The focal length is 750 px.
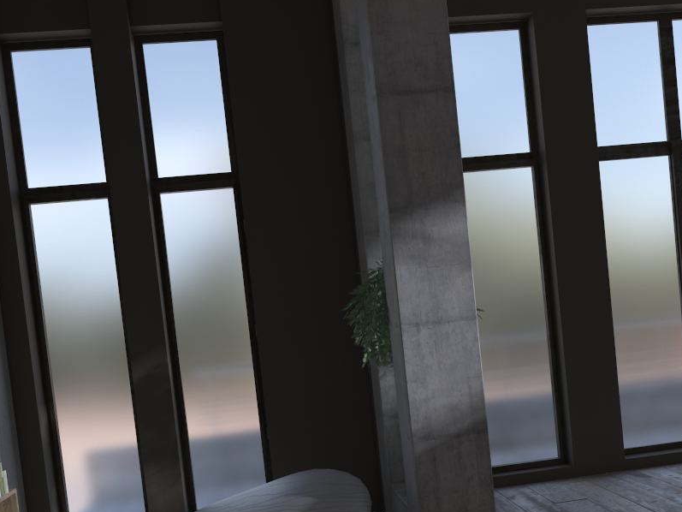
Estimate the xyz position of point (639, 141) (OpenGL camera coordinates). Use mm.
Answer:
(2856, 1080, -7335)

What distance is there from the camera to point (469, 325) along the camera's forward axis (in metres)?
4.74

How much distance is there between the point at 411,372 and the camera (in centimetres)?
468

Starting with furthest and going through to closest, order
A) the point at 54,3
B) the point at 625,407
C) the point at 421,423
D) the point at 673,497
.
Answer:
the point at 625,407 > the point at 54,3 > the point at 673,497 > the point at 421,423

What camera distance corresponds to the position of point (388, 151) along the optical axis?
4792 millimetres

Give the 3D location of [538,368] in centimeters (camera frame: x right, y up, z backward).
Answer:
(188, -106, -702)

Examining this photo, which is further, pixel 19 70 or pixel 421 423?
pixel 19 70

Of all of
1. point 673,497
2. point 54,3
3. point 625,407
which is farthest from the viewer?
point 625,407

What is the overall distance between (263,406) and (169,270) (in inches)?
56.3

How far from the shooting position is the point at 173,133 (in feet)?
21.9

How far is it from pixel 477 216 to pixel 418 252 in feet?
8.19

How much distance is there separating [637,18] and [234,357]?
4.95 meters

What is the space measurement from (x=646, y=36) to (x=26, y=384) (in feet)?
21.1

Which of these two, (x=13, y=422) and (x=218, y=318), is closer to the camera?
(x=13, y=422)

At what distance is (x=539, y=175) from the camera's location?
7163 mm

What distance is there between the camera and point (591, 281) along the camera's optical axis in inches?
273

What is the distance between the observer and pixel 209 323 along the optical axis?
21.5ft

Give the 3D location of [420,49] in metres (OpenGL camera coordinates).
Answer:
(0.50, 1.27, -4.87)

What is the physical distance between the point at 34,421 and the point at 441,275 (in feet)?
11.7

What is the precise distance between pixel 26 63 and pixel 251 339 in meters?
2.96

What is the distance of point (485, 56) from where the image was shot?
7.24 meters

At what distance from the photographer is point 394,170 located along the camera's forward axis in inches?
188

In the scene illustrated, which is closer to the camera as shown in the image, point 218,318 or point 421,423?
point 421,423
